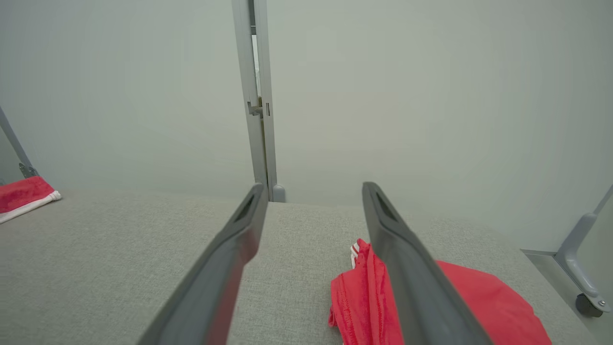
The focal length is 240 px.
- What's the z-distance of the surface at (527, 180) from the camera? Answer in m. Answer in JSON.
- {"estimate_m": 0.643}
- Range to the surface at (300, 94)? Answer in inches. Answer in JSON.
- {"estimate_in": 25.1}
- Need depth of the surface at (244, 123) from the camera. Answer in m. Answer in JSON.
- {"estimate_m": 0.700}
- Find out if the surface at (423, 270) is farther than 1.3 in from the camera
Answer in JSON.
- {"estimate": true}
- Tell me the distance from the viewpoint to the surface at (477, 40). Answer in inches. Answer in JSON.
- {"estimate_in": 20.4}
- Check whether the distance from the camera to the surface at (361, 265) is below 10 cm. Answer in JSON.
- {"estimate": false}
